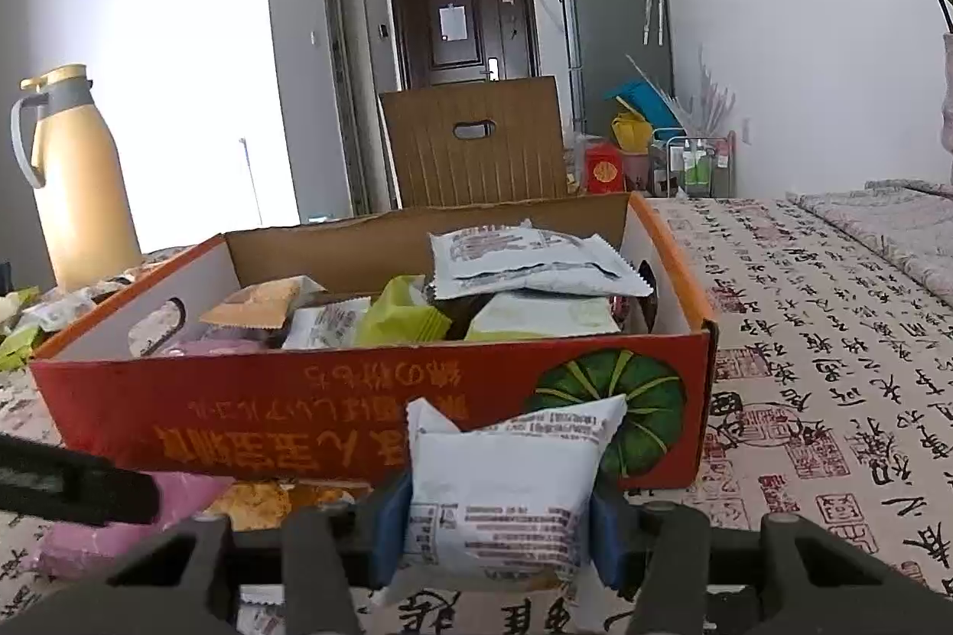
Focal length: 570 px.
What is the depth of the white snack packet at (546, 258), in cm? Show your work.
Physical span ≈ 8.1 cm
Endpoints: (434, 261), (621, 257)
Apparent span = √((621 − 434)² + (261 − 257)²) = 187 px
Depth = focal length × physical span / apparent span = 570 × 8.1 / 187 = 24.7 cm
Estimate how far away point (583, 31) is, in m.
2.656
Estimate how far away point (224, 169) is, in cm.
265.4
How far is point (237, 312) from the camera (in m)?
0.328
